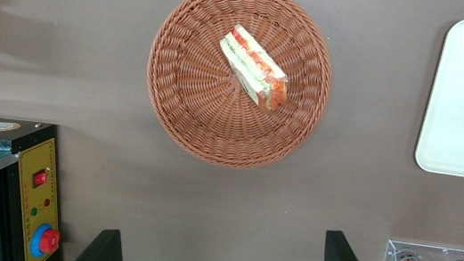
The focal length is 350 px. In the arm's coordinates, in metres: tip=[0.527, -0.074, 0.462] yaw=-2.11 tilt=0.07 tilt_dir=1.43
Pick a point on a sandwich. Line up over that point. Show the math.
Sandwich: at (254, 69)
Spot straight below the gripper: (259, 108)
Error right in the image ≈ -0.005 m
Error up in the image ≈ 0.066 m
Image right, in the arm's axes = (cos(yaw), sin(yaw)) = (cos(-2.11), sin(-2.11)) = (-0.513, -0.858)
Image up, in the arm's axes = (-sin(yaw), cos(yaw)) = (0.858, -0.513)
Move = error right × image right + error up × image up = -0.005 × (-0.513, -0.858) + 0.066 × (0.858, -0.513) = (0.059, -0.030) m
Target = tip + move = (0.527, -0.074) + (0.059, -0.030) = (0.586, -0.104) m
Distance to move = √(0.059² + (-0.030)²) = 0.066 m
Lined up before moving (within 0.02 m)? 0.066 ≥ 0.02, so no
